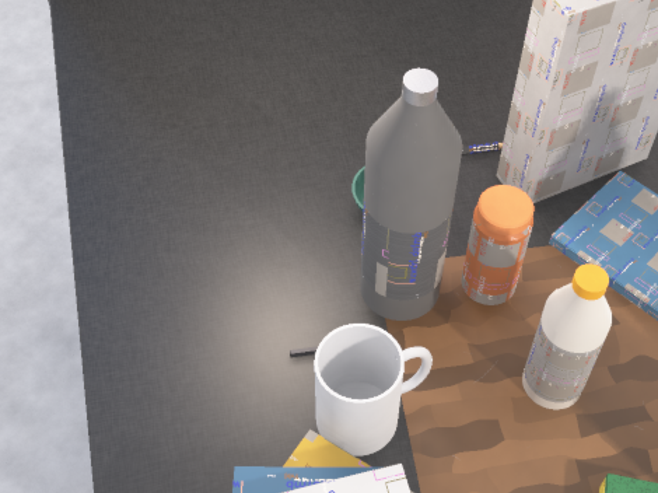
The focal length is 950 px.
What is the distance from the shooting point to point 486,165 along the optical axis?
114.8 centimetres

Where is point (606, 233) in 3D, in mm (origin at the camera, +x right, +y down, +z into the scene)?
(317, -15, 1066)

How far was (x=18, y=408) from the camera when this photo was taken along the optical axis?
1732mm

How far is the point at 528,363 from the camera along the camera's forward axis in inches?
37.03

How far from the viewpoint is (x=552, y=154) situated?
3.438ft

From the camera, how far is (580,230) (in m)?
1.07

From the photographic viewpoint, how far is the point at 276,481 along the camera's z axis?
865mm

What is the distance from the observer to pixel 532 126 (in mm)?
1013

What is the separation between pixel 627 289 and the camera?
102.2cm

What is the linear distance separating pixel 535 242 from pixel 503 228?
0.18 m

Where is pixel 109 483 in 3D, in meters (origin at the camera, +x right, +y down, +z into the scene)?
(-0.207, 0.224, 0.911)

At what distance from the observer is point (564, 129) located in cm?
102.0

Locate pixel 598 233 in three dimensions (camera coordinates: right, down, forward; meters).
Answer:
(0.307, -0.015, 1.066)
